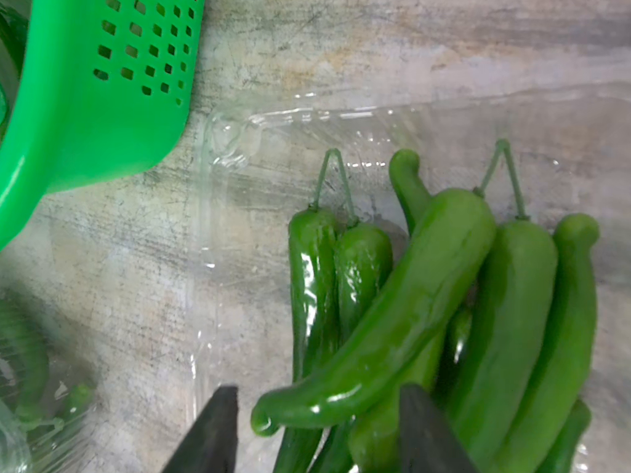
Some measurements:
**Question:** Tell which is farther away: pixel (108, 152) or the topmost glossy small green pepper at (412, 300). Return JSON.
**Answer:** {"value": "pixel (108, 152)"}

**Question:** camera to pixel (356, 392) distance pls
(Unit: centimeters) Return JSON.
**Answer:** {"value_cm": 11}

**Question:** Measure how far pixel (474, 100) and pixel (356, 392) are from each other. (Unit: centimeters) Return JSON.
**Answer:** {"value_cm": 11}

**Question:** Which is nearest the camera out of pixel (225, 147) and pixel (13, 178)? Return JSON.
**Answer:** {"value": "pixel (13, 178)"}

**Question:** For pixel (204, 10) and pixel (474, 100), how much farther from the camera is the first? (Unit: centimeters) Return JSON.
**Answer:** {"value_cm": 4}

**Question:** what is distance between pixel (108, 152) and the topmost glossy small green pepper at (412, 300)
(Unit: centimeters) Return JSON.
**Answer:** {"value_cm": 11}

